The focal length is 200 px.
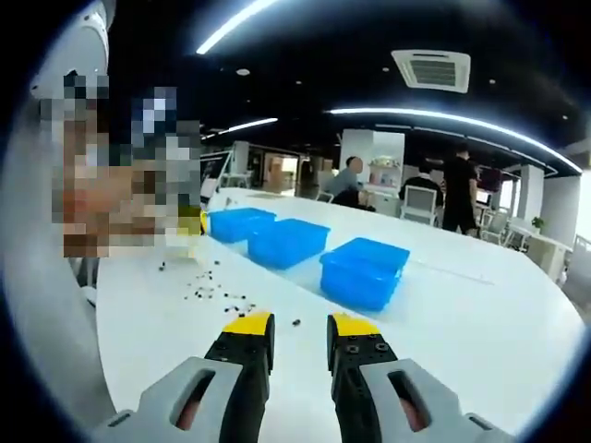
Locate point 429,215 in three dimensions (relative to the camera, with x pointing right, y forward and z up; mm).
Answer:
(1603, 2046, 95)

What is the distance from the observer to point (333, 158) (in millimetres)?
4593

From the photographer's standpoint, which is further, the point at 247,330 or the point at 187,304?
the point at 187,304

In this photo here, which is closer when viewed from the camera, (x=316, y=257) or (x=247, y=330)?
(x=247, y=330)

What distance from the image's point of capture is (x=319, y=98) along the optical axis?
3.27 m

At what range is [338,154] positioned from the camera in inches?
179.97

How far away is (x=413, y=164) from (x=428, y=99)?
2040 mm

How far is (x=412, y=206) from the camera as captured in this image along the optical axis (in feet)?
7.19

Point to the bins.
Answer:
(364, 270)

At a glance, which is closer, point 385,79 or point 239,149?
point 385,79

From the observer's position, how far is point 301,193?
458.4 cm

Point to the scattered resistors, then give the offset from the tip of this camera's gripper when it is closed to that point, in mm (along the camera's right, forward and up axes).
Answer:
[226, 295], offset (-120, 129, -51)

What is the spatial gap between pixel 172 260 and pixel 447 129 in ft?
17.60

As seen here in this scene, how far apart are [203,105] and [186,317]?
472.8 cm

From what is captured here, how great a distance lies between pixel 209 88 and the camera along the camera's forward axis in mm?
2790

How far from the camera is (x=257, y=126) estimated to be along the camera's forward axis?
439.1 cm

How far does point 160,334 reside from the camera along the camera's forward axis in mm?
152

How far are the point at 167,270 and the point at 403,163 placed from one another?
14.298 feet

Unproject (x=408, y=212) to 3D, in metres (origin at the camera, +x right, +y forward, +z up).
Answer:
(1.370, 2.217, 0.132)
